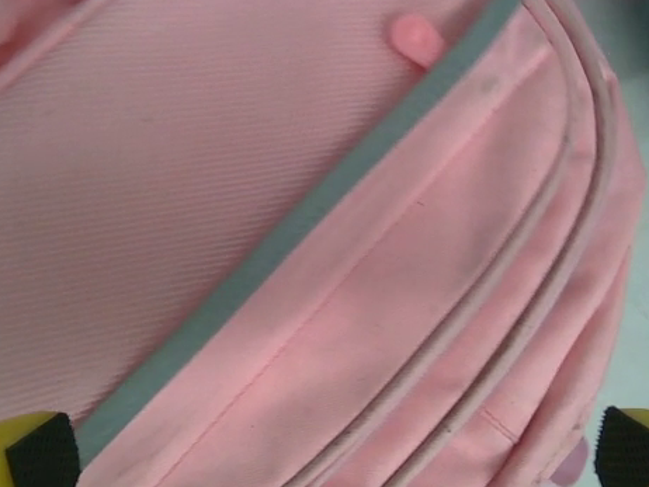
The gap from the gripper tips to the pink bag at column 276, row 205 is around 9.3 centimeters.
